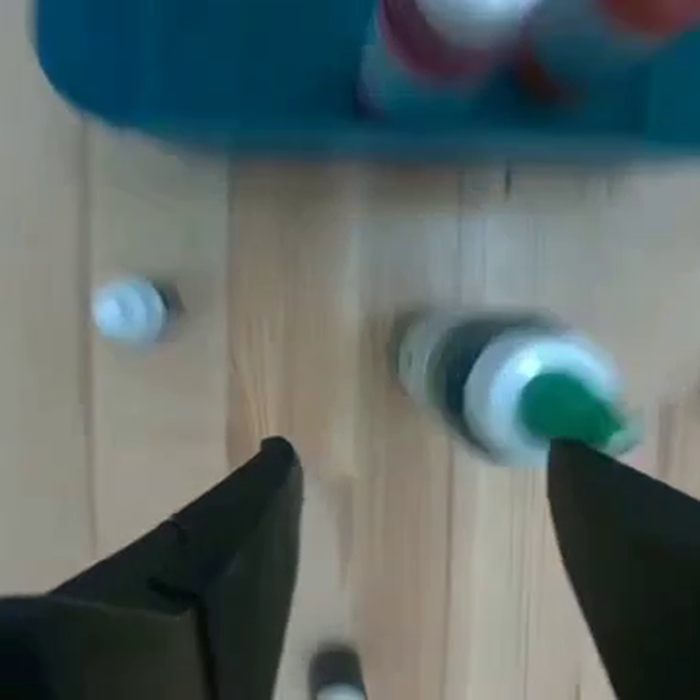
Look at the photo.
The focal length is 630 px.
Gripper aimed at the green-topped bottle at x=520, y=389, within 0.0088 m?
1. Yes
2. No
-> 2
